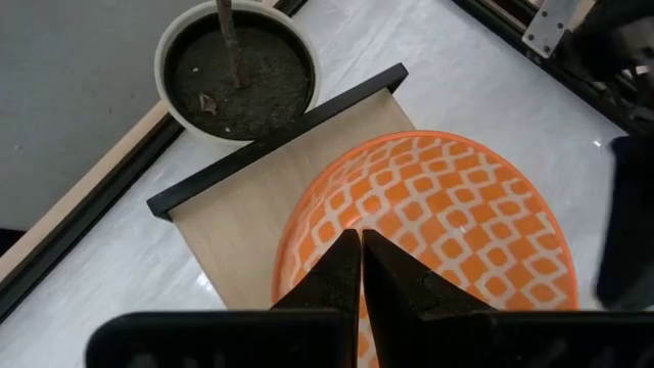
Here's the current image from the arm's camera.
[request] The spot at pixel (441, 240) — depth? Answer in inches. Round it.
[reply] 7 inches
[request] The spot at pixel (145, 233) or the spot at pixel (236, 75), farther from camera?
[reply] the spot at pixel (145, 233)
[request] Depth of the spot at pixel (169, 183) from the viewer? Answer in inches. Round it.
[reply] 15 inches
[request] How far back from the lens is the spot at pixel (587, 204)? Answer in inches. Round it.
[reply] 19 inches
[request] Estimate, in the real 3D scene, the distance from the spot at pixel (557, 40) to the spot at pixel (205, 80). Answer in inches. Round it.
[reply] 20 inches
